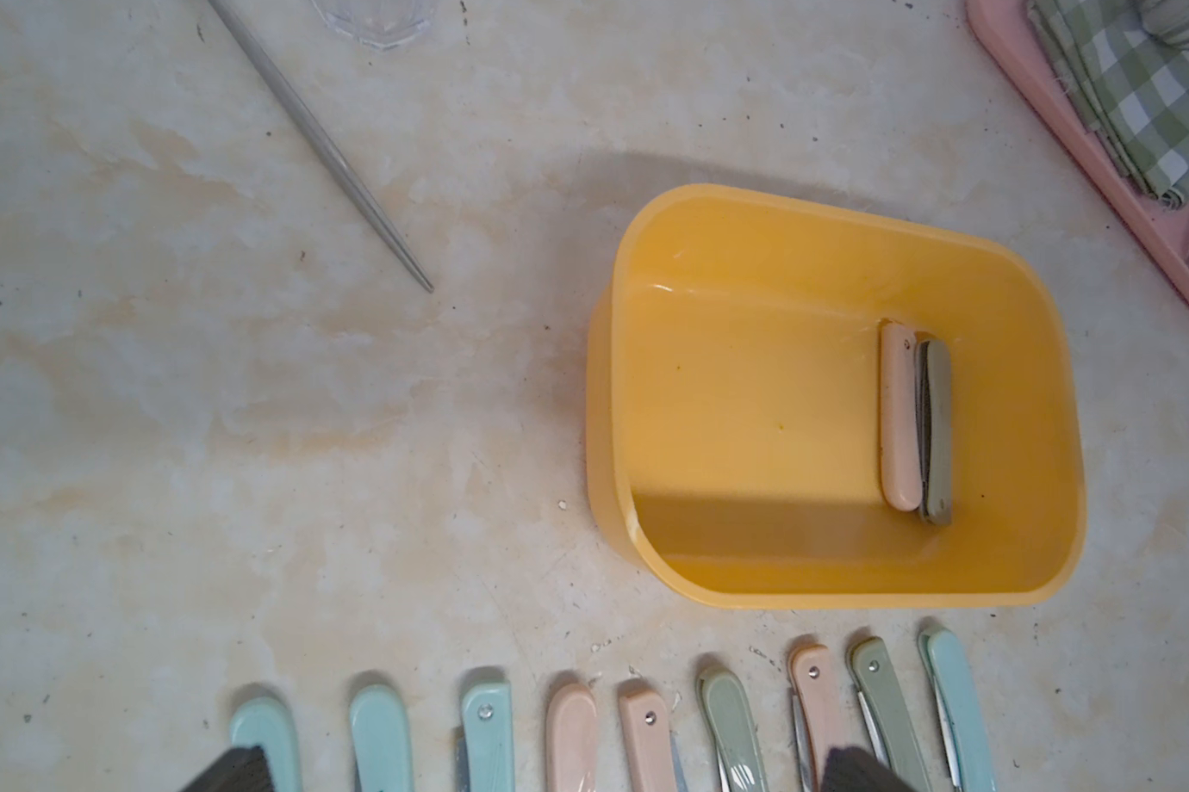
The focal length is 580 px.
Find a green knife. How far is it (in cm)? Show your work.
Position in the image: (936, 436)
Opposite edges: (934, 339), (934, 522)
Size in the image = 522 - 339 = 183 px
Actual size: about 9.5 cm
Depth = focal length * actual size / size in the image = 580 * 9.5 / 183 = 30.1 cm
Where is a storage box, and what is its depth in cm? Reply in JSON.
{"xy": [736, 411], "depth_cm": 30.1}
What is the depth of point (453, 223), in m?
0.281
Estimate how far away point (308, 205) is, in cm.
26.5
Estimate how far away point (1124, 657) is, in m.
0.356
